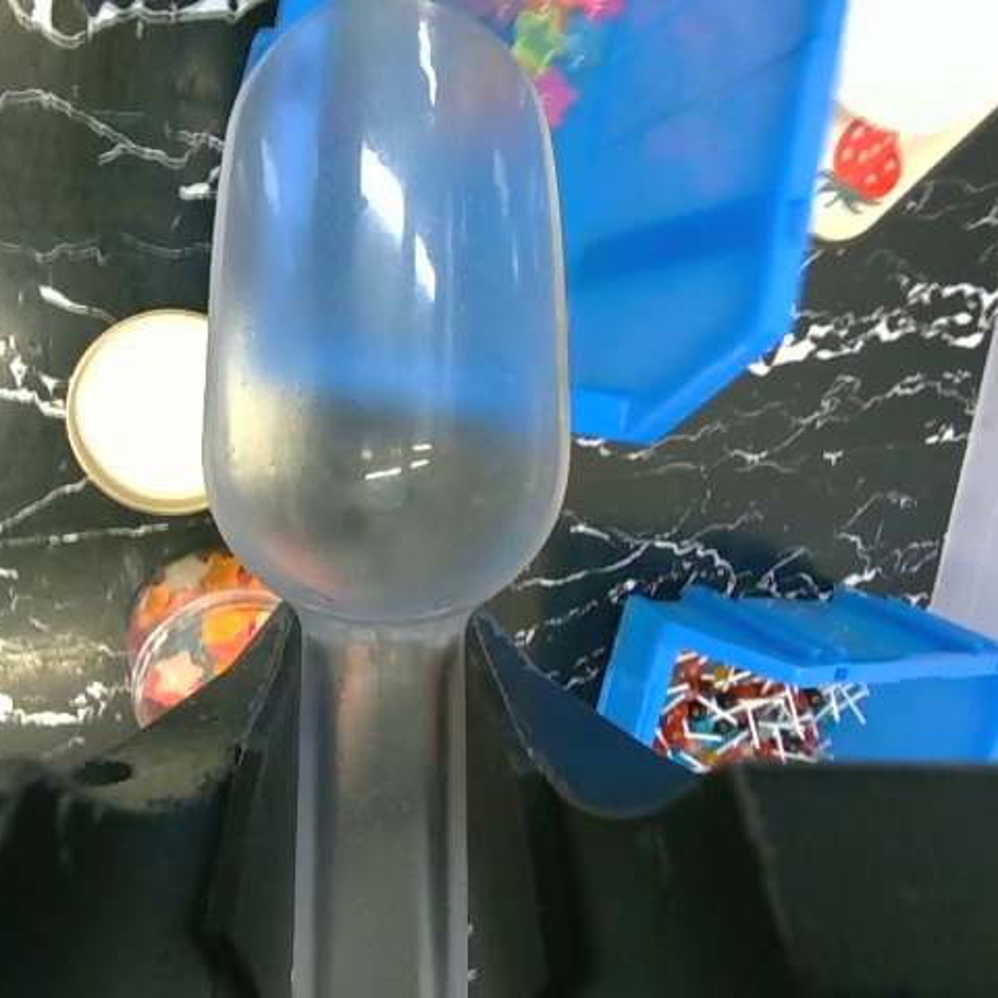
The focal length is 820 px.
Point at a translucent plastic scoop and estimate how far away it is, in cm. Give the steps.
Position in the image: (387, 427)
Opposite edges: (211, 499), (560, 499)
Apparent span = 560 − 211 = 349 px
Actual span ≈ 5.4 cm
Distance = focal length × actual span ÷ apparent span = 820 × 5.4 ÷ 349 = 12.7 cm
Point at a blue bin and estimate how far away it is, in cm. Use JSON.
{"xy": [951, 697], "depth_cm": 50.0}
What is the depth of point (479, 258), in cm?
11.9
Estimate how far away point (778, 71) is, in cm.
23.0
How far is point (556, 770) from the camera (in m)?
0.072
